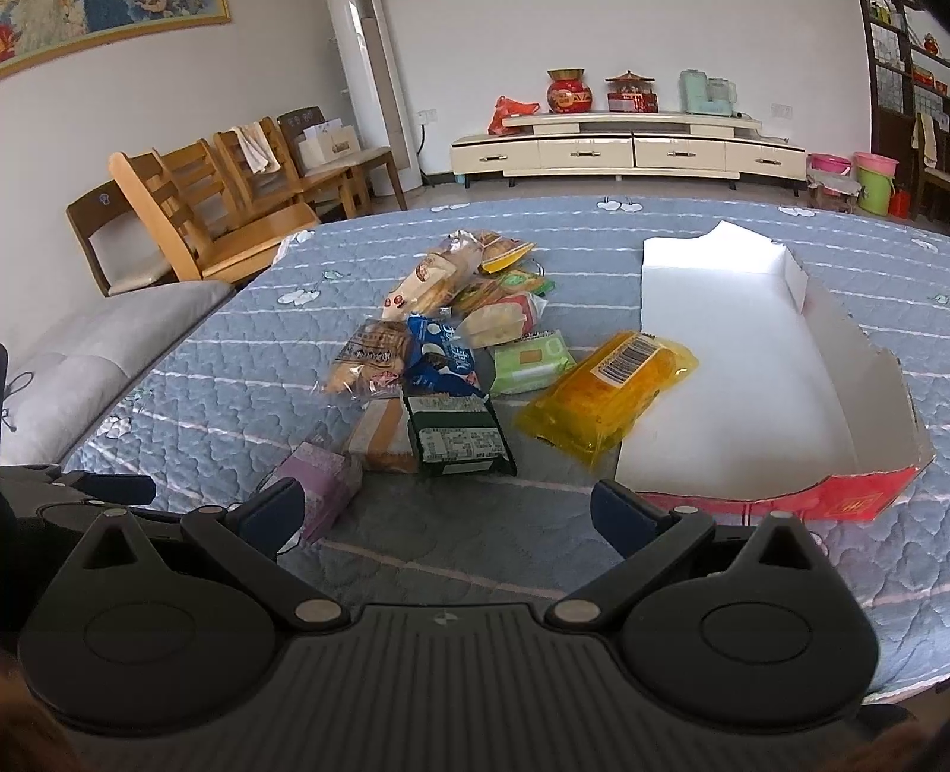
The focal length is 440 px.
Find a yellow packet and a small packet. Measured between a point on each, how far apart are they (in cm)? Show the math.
Yellow packet: at (592, 405), depth ~ 21.2 cm
Small packet: at (529, 363), depth ~ 27.0 cm
Gap in the image plane ~ 3.2 cm
Depth gap = 27.0 - 21.2 = 5.8 cm
Distance = sqrt(gap in the image plane**2 + depth gap**2) = sqrt(3.2**2 + 5.8**2) = 6.6 cm
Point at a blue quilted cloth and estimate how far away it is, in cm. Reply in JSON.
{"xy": [229, 403], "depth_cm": 34.0}
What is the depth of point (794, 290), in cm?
30.0
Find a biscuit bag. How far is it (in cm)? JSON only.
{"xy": [367, 368], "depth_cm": 28.4}
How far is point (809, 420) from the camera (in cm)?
20.5
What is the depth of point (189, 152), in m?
1.562
